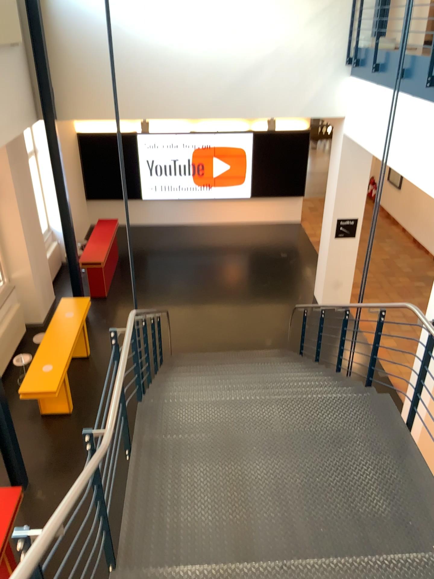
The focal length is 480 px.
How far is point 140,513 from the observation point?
3.11 m

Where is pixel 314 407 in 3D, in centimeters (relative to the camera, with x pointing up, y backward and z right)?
(-103, -402, 82)

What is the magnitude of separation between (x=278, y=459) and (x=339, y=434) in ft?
1.84

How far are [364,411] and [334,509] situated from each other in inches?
39.5

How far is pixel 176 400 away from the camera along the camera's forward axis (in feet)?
13.9

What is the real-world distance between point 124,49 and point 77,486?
3.72 metres

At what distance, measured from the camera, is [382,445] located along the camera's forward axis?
3.62 metres

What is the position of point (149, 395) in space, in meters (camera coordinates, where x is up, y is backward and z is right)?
(-1.05, -4.48, -0.62)

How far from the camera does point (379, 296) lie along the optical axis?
4527 millimetres

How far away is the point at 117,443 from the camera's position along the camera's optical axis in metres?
3.26

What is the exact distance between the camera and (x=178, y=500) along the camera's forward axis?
3201 millimetres

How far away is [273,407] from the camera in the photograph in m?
4.05

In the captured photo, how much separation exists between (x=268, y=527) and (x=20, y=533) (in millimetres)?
1877

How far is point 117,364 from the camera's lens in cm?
291

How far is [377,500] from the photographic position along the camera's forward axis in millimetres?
3209

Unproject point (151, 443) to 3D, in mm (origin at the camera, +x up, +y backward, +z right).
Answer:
(-1205, -3633, -487)
